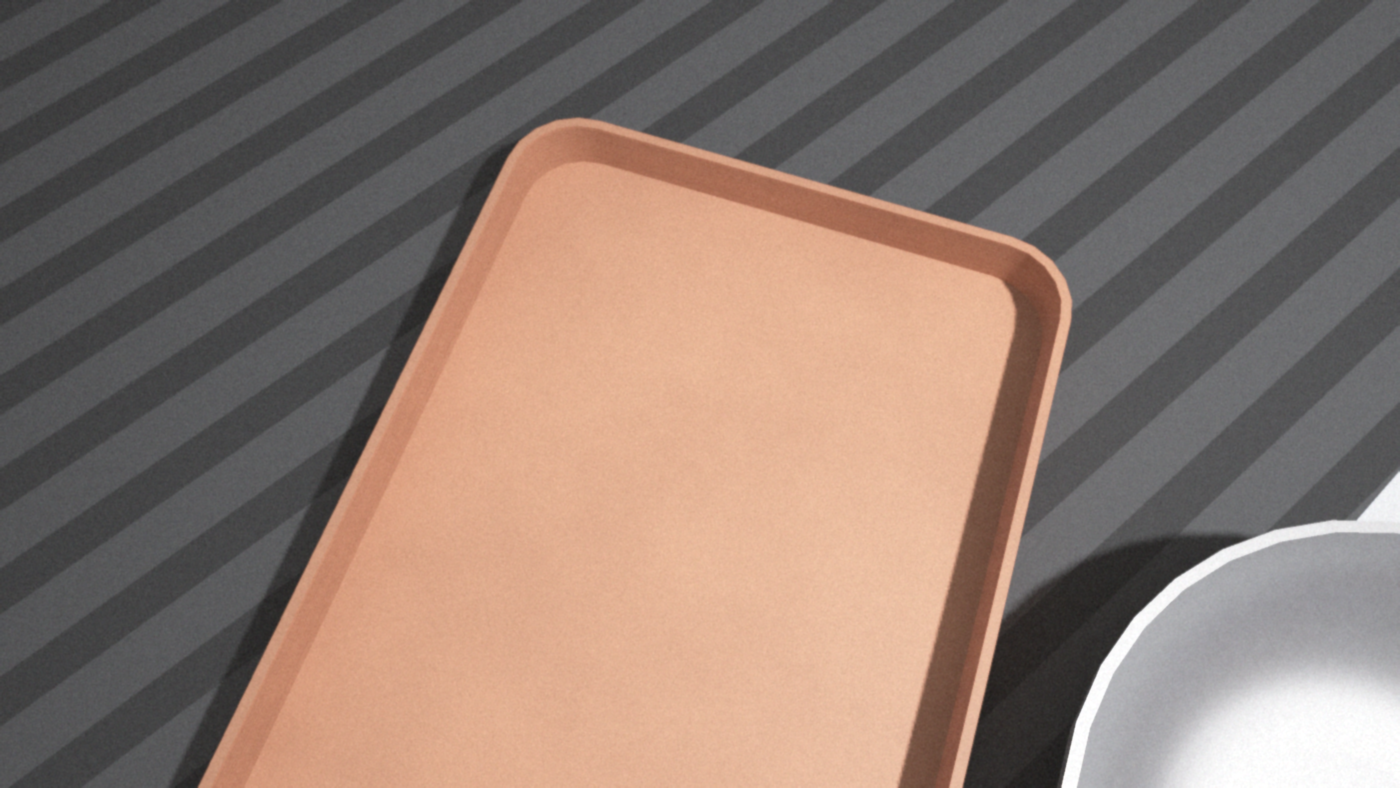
In this image, which is closer: the spot at (1220, 562) or the spot at (818, 501)?
=> The spot at (1220, 562)
Need the farther of the spot at (1361, 609) and the spot at (92, 147) from the camera.
=> The spot at (92, 147)
distance from camera to the spot at (176, 299)? Roughly is fine.
=> 354 mm
The spot at (1183, 510) — depth? Roughly is fine.
=> 324 mm
how far away is the spot at (1361, 609) from the spot at (1183, 510)
Roughly is fine.
=> 53 mm
What's the camera depth reading for the spot at (633, 341)? Roughly is fine.
=> 343 mm
